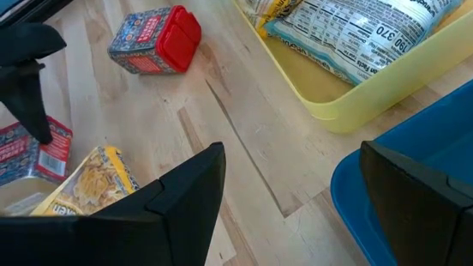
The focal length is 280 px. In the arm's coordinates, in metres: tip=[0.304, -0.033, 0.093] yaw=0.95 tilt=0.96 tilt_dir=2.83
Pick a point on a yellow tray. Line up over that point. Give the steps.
Yellow tray: at (344, 105)
Spot straight below the gripper: (324, 182)
Offset right in the image ≈ 0.013 m
Offset up in the image ≈ 0.047 m
Image right, in the arm's axes = (cos(yaw), sin(yaw)) = (cos(0.95), sin(0.95)) = (0.582, 0.813)
Image up, in the arm's axes = (-sin(yaw), cos(yaw)) = (-0.813, 0.582)
Move = offset right × image right + offset up × image up = 0.013 × (0.582, 0.813) + 0.047 × (-0.813, 0.582) = (-0.031, 0.038) m
Target = tip + move = (0.304, -0.033) + (-0.031, 0.038) = (0.273, 0.005) m
Length of the move = √((-0.031)² + 0.038²) = 0.049 m
Already lined up (within 0.02 m)? 0.049 ≥ 0.02, so no
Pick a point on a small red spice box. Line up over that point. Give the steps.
Small red spice box: at (152, 46)
Spot straight below the gripper: (324, 182)
Offset right in the image ≈ -0.164 m
Offset up in the image ≈ 0.158 m
Image right, in the arm's axes = (cos(yaw), sin(yaw)) = (cos(0.95), sin(0.95)) = (0.582, 0.813)
Image up, in the arm's axes = (-sin(yaw), cos(yaw)) = (-0.813, 0.582)
Move = offset right × image right + offset up × image up = -0.164 × (0.582, 0.813) + 0.158 × (-0.813, 0.582) = (-0.224, -0.041) m
Target = tip + move = (0.304, -0.033) + (-0.224, -0.041) = (0.080, -0.074) m
Length of the move = √((-0.224)² + (-0.041)²) = 0.228 m
Already lined up (within 0.02 m)? 0.228 ≥ 0.02, so no
